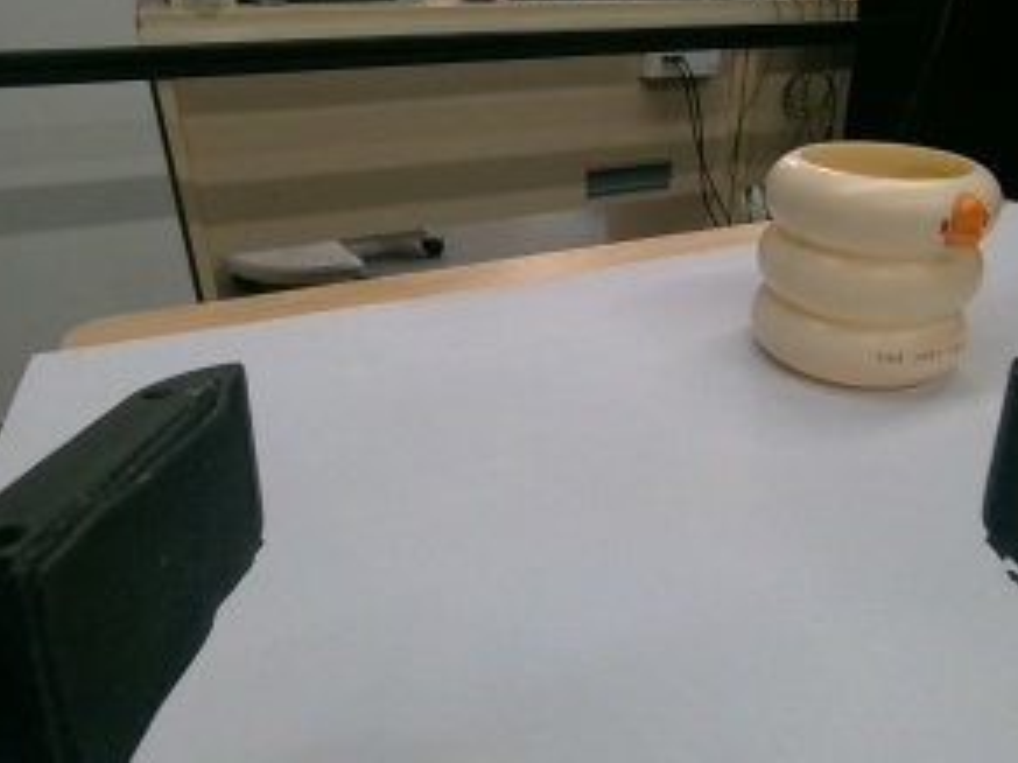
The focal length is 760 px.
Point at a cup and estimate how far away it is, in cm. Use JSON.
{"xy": [869, 267], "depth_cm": 33.2}
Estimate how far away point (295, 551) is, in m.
0.261
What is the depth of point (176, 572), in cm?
7.2
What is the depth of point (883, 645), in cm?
22.3
